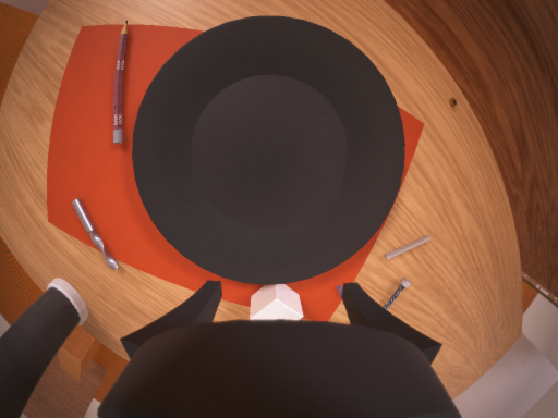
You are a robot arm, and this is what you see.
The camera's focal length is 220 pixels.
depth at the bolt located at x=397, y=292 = 249 millimetres
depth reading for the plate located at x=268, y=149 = 192 millimetres
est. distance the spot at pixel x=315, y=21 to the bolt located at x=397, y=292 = 327 millimetres
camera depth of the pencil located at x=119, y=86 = 157 millimetres
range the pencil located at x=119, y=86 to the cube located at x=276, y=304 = 268 millimetres
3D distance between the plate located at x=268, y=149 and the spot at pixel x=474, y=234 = 325 millimetres
